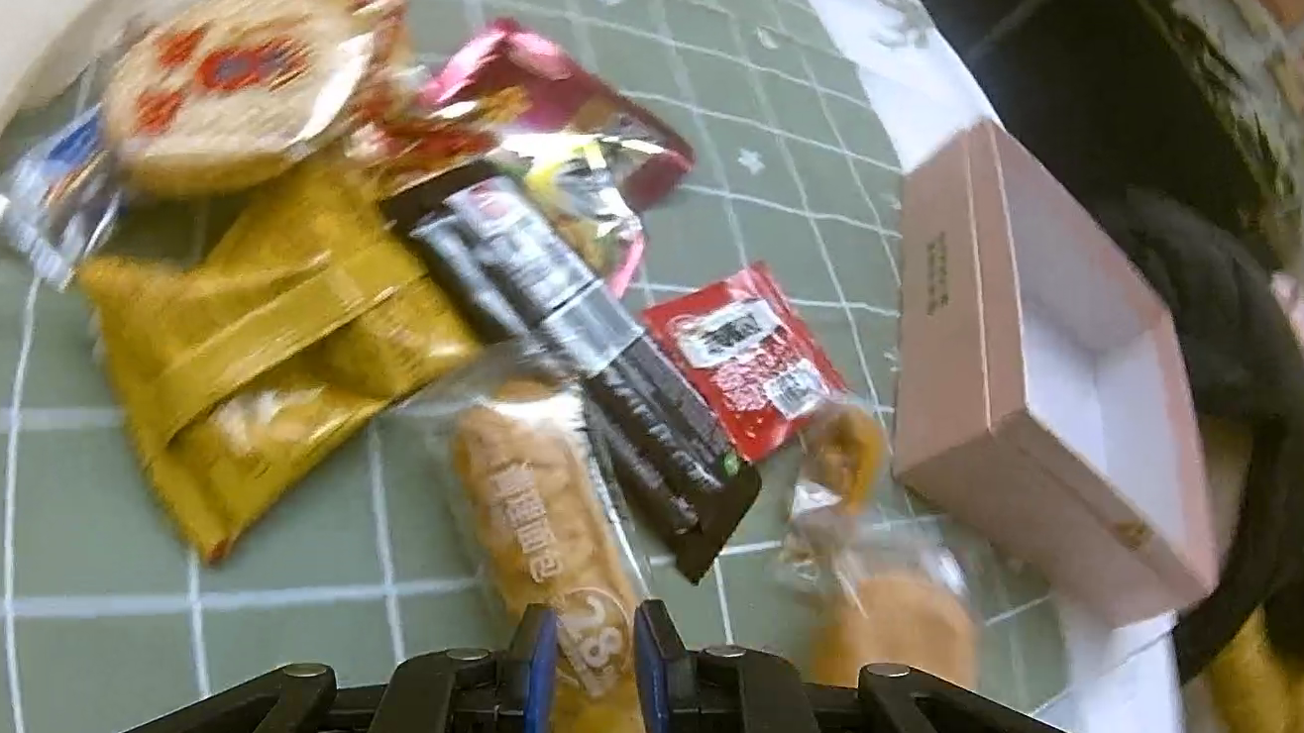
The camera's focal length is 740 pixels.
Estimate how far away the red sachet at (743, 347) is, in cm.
26.3
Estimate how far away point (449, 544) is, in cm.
19.2
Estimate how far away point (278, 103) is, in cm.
16.8
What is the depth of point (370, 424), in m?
0.193
